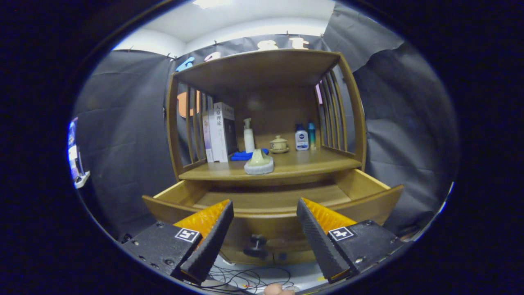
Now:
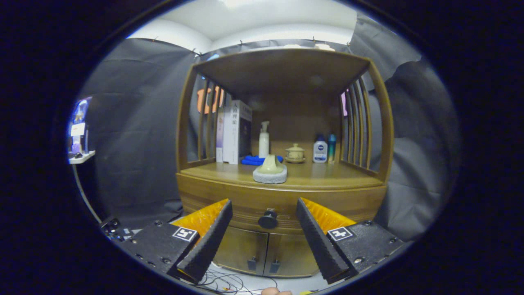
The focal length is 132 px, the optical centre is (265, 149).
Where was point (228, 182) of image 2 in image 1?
[221, 178]
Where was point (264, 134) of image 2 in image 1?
[248, 130]
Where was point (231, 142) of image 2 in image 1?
[219, 142]
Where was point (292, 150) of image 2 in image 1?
[275, 142]
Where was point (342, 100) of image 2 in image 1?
[317, 90]
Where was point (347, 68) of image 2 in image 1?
[318, 63]
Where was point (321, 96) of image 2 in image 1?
[297, 89]
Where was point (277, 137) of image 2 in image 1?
[260, 132]
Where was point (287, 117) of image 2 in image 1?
[266, 112]
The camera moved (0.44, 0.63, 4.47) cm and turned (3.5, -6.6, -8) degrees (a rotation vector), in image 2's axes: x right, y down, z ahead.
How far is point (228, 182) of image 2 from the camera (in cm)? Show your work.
Match in image 1: (221, 178)
Lens distortion: too large to triangulate
Depth by eye ≈ 27.5 cm
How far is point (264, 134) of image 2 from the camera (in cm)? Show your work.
Match in image 1: (248, 130)
Lens distortion: small
Without the rotation = (248, 130) rotated by (-3.5, 6.6, 8) degrees = (266, 137)
Disparity in y = 137 − 134 = 3 px, too small to triangulate
Depth by eye ≈ 55.7 cm
